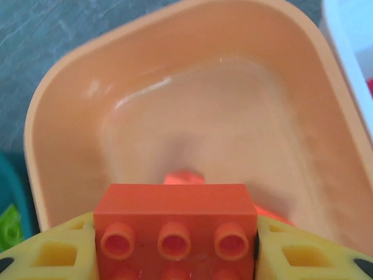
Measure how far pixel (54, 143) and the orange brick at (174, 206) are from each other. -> around 114mm
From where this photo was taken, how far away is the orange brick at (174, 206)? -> around 73mm
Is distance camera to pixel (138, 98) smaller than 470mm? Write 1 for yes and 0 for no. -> 1
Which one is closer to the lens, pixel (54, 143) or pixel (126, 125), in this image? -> pixel (54, 143)
